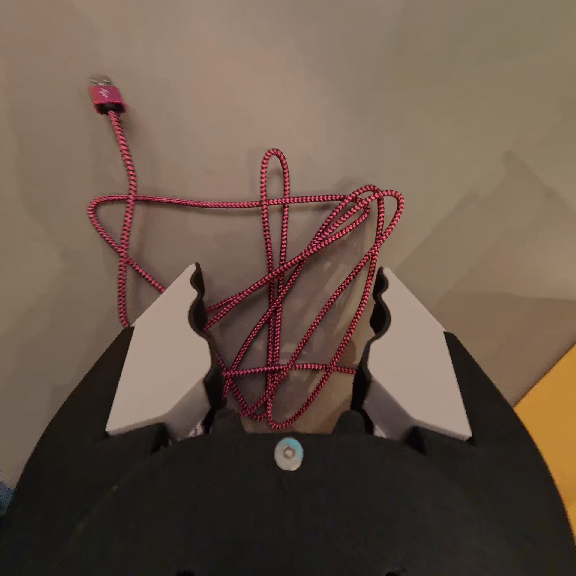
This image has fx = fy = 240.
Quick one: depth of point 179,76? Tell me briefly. Point 179,76 is at a depth of 0.15 metres.
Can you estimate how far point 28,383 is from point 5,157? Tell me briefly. The vector from point 5,157 to point 28,383 has a length of 0.14 metres.
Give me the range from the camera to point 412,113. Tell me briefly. The distance from the camera to point 412,113 is 0.15 metres.
